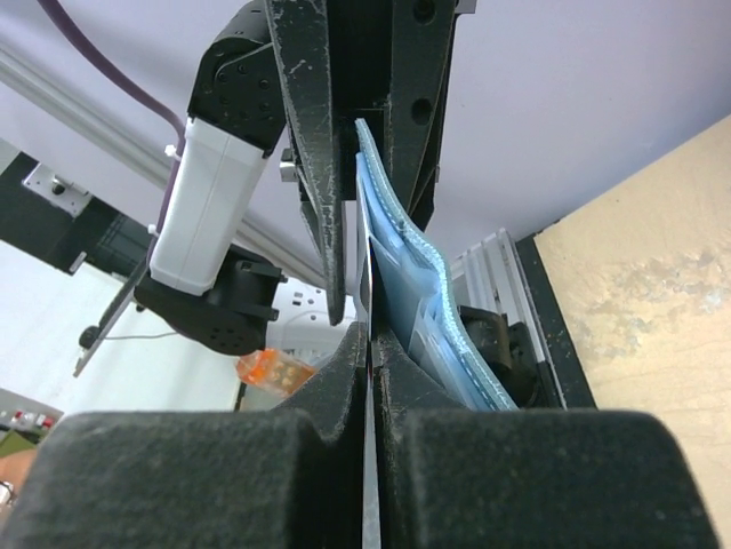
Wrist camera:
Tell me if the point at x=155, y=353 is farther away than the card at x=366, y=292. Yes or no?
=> Yes.
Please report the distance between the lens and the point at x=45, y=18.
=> 53.2 centimeters.
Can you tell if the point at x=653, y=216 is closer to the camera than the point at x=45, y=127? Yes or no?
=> Yes.
